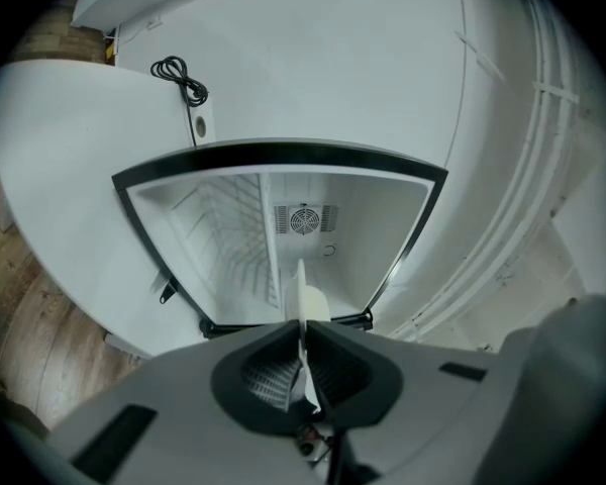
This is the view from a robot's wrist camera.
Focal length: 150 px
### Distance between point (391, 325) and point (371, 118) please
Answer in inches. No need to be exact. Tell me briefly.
135 inches

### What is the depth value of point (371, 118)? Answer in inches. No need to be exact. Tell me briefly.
The camera is 24 inches from point (371, 118).

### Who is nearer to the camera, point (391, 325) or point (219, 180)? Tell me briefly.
Point (219, 180), it seems.

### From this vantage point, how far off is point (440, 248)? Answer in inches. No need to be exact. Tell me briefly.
Estimated at 54 inches.

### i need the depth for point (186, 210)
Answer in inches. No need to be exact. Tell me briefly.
Approximately 10 inches.

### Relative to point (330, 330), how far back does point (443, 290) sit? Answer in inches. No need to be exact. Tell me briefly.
49 inches behind.

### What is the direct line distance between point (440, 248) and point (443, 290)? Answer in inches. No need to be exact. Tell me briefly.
I get 19 inches.

